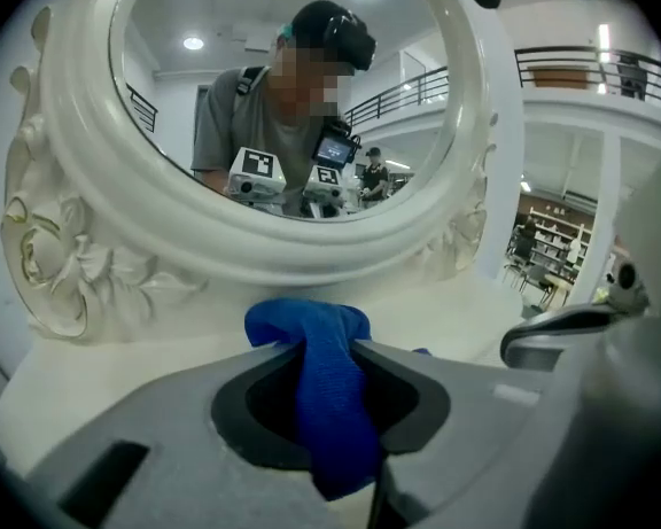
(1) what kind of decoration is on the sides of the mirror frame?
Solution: it has carved flowers and leaves.
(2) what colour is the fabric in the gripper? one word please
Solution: blue
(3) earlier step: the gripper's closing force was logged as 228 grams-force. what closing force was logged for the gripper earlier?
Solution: 228 grams-force
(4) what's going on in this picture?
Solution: a gripper is holding a piece of fabric over a pale surface in front of an ornate mirror that reflects a person wearing a headset.
(5) Which one is less deep in the scene, the blue cloth at 327,404 or point 471,183?
Solution: The blue cloth at 327,404.
(6) Estimate depth: point 371,247. No need to be exact.
Solution: 15 centimeters.
(7) What's the camera's distance to point 172,223? No need to be exact.
Solution: 7 centimeters.
